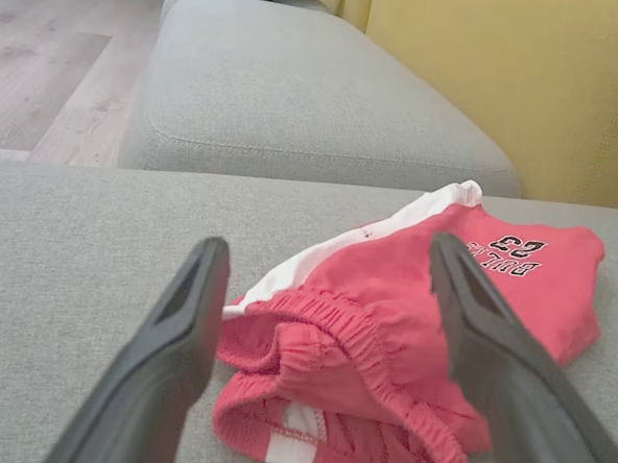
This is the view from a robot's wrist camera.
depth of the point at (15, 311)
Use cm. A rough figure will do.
It's roughly 28 cm from the lens.
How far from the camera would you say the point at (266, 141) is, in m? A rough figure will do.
Somewhere near 0.64 m.
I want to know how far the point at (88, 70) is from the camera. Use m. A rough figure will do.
Roughly 1.78 m from the viewpoint.
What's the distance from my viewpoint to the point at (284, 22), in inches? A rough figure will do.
48 in or so.
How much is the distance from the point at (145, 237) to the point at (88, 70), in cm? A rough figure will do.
~167 cm
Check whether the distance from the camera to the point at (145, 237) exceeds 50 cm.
No
